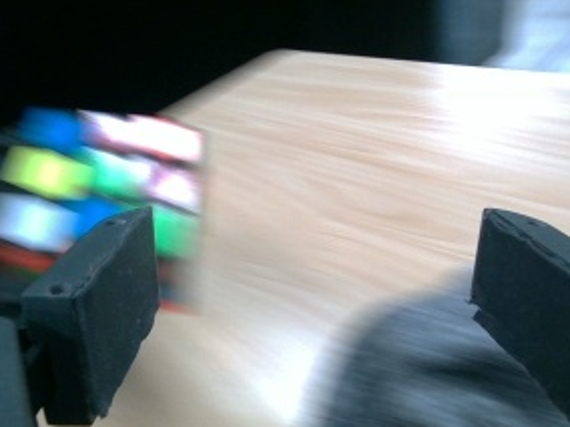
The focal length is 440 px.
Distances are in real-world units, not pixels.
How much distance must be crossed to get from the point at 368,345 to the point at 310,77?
44.4cm

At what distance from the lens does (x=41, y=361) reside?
0.209 ft

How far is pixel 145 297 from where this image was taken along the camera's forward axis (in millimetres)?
92

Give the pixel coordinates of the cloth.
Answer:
[398,377]

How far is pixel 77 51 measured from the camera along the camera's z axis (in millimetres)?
796

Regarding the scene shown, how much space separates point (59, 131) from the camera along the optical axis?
0.216 metres

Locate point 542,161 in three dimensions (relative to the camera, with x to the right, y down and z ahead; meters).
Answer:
(0.193, -0.039, 0.326)

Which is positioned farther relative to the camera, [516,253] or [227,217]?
[227,217]

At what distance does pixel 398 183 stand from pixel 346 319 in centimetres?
13.6

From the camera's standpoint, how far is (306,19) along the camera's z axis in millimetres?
1357

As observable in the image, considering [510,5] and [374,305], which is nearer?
[374,305]

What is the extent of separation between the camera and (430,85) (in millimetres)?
467

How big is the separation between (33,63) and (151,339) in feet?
2.200

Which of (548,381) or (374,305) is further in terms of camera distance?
(374,305)

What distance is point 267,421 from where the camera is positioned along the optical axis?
22.1cm

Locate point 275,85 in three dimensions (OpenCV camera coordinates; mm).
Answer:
(-12, -170, 575)

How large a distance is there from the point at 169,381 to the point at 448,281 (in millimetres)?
175

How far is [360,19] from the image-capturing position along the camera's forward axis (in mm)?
1341
